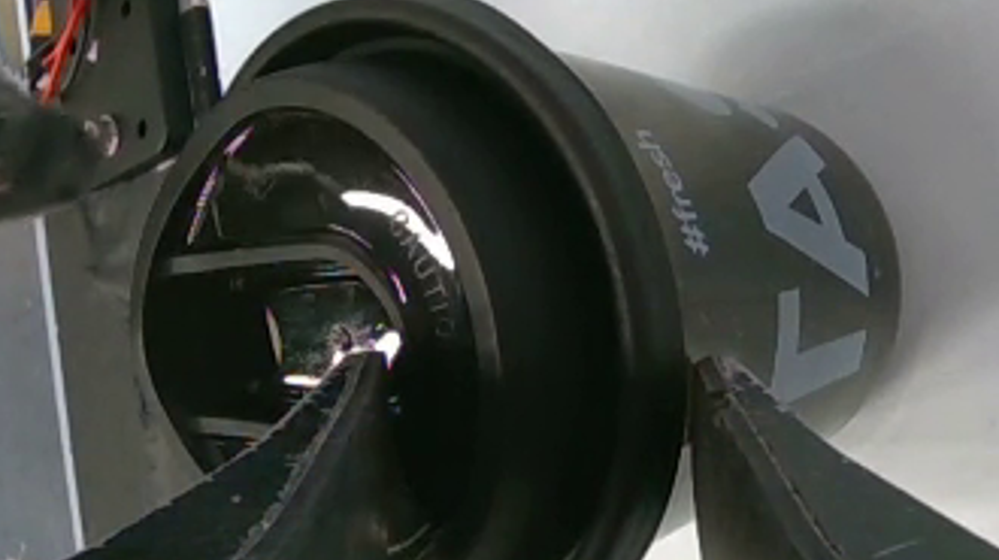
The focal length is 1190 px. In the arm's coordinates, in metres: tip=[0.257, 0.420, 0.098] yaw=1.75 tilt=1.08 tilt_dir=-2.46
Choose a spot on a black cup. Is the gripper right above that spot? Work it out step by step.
Black cup: pixel (446, 198)
Where the gripper would land: (549, 376)
Error right in the image ≈ 0.000 m
Error up in the image ≈ 0.022 m
Image right, in the arm's axes = (cos(yaw), sin(yaw)) = (cos(1.75), sin(1.75)) = (-0.178, 0.984)
Image up, in the arm's axes = (-sin(yaw), cos(yaw)) = (-0.984, -0.178)
Move = error right · image right + error up · image up = 0.000 · (-0.178, 0.984) + 0.022 · (-0.984, -0.178) = (-0.022, -0.004) m
Goal = tip + move = (0.257, 0.420) + (-0.022, -0.004) = (0.235, 0.416) m
Distance to move = √((-0.022)² + (-0.004)²) = 0.022 m
Lined up (within 0.02 m)? 0.022 ≥ 0.02, so no
